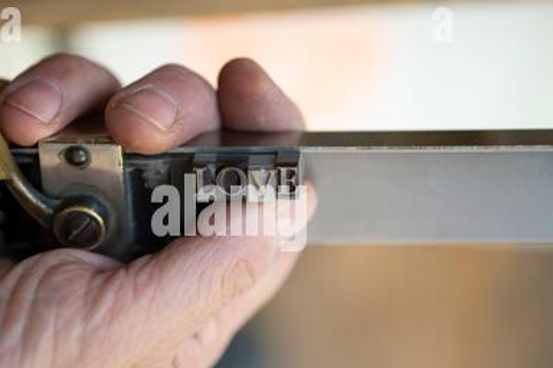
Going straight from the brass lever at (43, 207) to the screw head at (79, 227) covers 0.011 m.
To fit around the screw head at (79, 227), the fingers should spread 0.014 m.
